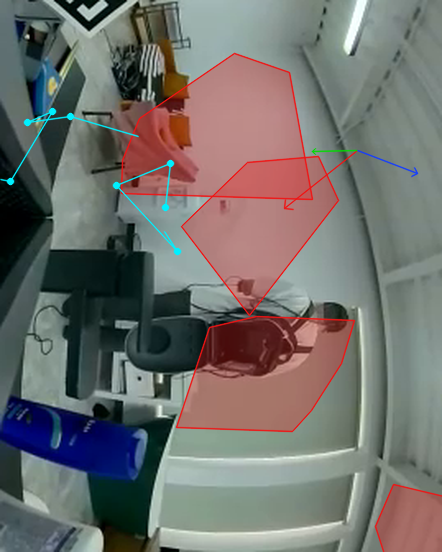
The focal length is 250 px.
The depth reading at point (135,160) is 1.72 m.
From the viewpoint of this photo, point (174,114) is 2.68 m away.
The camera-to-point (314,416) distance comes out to 2.48 m.
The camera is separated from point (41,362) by 1.22 m.
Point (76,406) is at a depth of 1.58 m.
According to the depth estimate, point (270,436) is 2.45 m from the camera.
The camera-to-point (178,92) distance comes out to 2.68 m.
